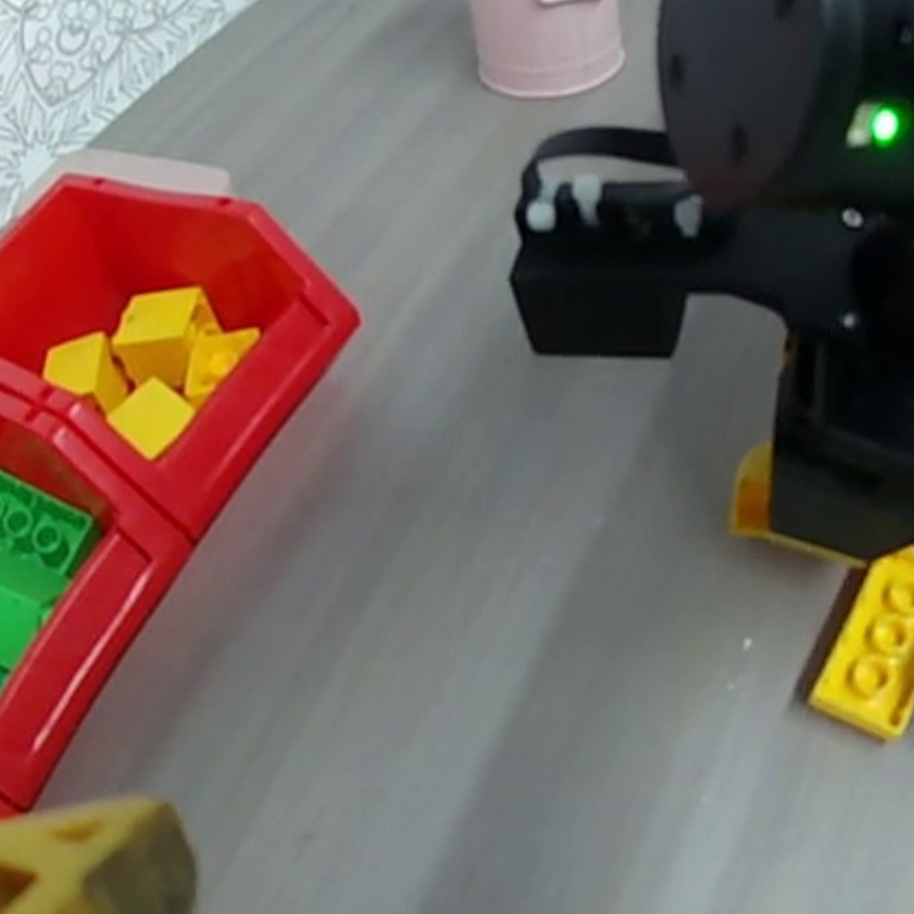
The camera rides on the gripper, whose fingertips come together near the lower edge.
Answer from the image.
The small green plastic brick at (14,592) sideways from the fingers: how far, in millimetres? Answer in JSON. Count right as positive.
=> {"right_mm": -203}
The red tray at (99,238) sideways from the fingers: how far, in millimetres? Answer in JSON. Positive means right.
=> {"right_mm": -239}
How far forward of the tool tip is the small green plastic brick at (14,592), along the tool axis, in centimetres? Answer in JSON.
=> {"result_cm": 16.3}
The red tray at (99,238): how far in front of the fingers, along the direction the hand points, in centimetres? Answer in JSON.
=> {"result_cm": 35.1}
